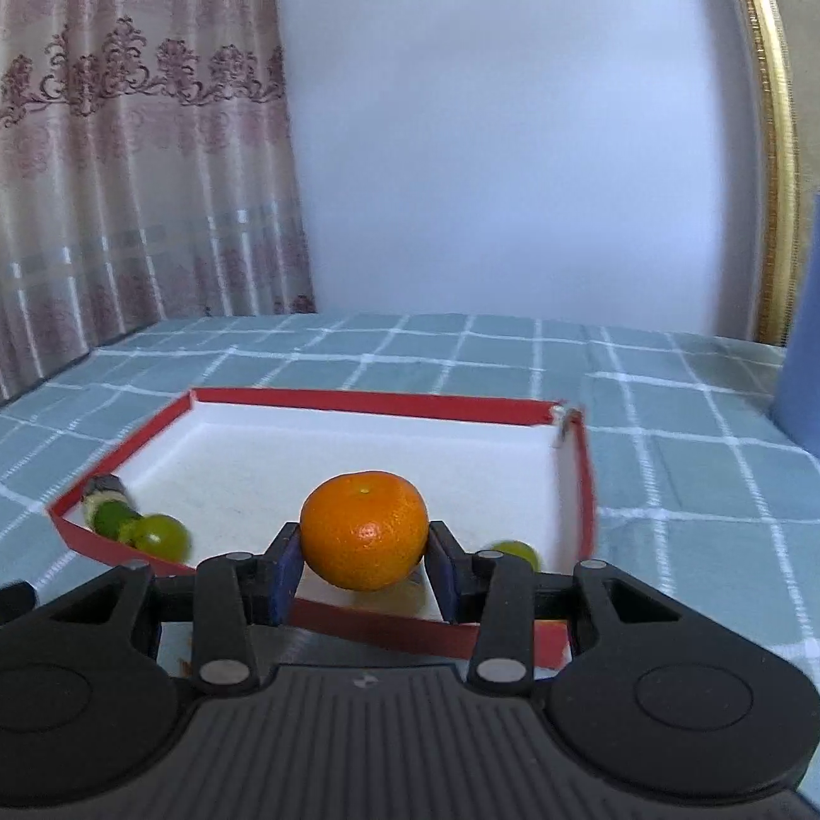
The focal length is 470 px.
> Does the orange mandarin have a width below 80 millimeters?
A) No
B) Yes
B) Yes
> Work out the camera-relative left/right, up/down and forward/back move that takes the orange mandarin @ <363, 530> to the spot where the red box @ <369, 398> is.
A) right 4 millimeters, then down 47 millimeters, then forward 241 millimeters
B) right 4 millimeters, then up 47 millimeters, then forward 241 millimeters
B) right 4 millimeters, then up 47 millimeters, then forward 241 millimeters
